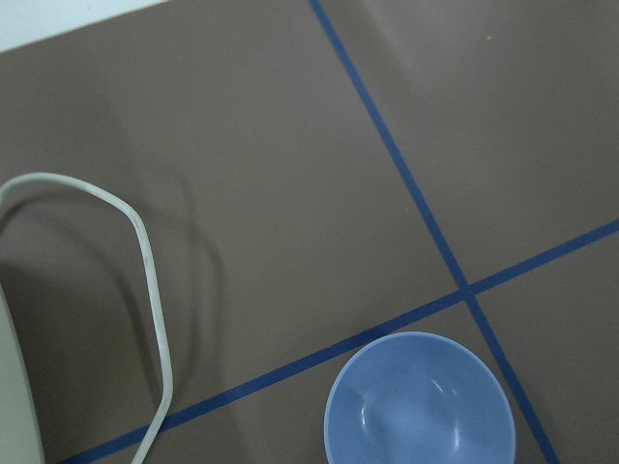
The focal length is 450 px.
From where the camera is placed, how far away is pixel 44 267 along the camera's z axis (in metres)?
0.389

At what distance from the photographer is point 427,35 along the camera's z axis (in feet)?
1.542

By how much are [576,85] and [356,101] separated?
23.2 centimetres

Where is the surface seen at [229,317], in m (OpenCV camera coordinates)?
(-0.068, 0.072, 0.384)

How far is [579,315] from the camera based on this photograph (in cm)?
39.9

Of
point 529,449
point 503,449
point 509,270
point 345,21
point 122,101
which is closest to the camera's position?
point 503,449

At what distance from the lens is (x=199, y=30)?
45.8 centimetres

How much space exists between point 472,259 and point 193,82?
31.6 centimetres

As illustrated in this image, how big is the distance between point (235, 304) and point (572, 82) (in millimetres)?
408

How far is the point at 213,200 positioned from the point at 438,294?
220 millimetres

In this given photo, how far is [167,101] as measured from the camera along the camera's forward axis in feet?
1.432

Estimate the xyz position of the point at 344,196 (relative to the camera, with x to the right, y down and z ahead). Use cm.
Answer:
(3.3, -3.5, 41.8)

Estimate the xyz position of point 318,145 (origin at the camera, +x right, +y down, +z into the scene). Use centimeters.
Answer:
(0.9, -8.5, 43.1)

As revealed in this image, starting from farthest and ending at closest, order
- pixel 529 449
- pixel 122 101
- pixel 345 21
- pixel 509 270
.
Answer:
pixel 345 21 > pixel 122 101 > pixel 509 270 > pixel 529 449

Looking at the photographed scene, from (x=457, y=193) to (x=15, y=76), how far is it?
444mm

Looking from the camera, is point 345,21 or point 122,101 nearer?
point 122,101

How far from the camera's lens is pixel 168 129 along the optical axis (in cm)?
42.9

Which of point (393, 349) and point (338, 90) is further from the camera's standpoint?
point (338, 90)

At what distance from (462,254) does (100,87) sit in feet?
1.251

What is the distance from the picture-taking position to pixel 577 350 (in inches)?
15.38

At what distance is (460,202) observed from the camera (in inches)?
16.63

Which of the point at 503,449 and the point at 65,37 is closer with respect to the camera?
the point at 503,449

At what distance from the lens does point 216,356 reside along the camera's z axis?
1.232ft
